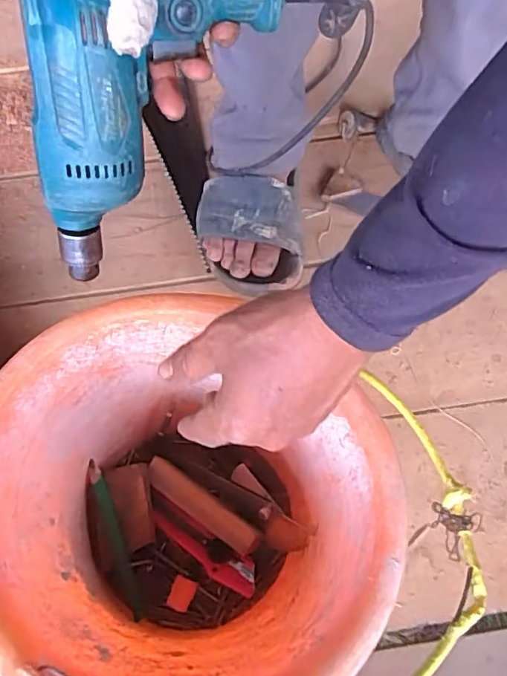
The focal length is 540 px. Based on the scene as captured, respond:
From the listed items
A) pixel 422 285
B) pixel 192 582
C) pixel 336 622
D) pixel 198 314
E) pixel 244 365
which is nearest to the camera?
pixel 422 285

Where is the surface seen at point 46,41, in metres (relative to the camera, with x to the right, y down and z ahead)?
(-0.122, -0.175, 0.316)

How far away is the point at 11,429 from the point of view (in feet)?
1.262

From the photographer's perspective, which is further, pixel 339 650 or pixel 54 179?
pixel 54 179

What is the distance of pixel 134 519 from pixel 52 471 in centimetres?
8.5

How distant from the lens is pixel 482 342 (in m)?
0.596

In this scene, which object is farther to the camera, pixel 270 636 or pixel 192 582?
pixel 192 582

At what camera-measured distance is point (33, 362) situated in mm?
389

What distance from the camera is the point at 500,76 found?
21.9 cm

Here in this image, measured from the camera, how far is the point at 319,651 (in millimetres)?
316

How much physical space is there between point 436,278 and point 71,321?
26.7 cm

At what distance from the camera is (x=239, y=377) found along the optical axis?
0.950 ft

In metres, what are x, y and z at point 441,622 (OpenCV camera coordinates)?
(0.170, 0.258, 0.485)

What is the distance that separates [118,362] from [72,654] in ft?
0.681

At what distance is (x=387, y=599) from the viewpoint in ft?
1.049

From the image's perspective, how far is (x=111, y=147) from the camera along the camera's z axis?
0.364 meters

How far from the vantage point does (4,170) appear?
2.291ft

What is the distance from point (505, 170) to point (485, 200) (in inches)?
0.59

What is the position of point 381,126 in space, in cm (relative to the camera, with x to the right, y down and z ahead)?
(17.0, -28.1, 71.3)

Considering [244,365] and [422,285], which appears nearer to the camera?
[422,285]

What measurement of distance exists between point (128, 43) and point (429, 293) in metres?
0.228

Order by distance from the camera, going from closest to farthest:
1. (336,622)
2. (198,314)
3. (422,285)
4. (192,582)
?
(422,285), (336,622), (198,314), (192,582)

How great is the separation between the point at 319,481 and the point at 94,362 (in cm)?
20.6
